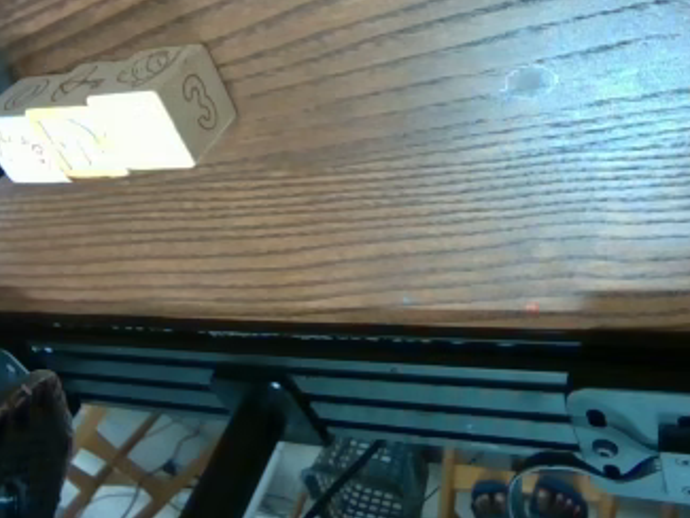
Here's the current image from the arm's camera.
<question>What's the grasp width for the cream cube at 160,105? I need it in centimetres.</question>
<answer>4.0</answer>
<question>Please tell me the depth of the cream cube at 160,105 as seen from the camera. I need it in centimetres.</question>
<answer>21.1</answer>
